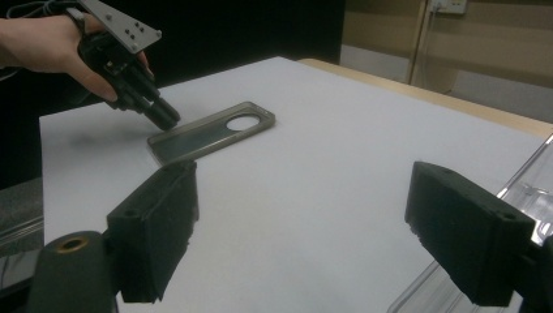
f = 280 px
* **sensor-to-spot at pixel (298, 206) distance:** 26.7cm
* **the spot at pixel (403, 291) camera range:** 19.3cm
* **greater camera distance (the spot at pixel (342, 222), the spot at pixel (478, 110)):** the spot at pixel (478, 110)
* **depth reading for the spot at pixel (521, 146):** 32.9cm
